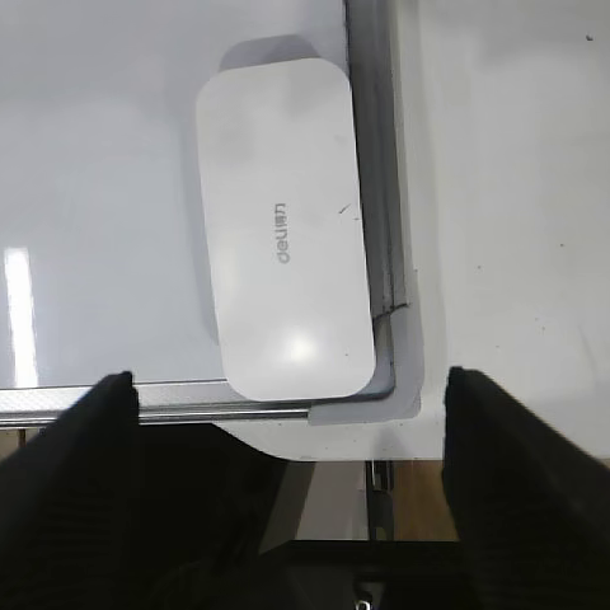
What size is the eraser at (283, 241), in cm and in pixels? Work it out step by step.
Real size ≈ 15.1 cm
Endpoints: (266, 39), (298, 399)
Size in pixels = √((298 − 266)² + (399 − 39)²) = 361 px
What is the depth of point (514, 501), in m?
0.09
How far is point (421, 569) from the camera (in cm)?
28.6
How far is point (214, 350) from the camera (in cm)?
27.8
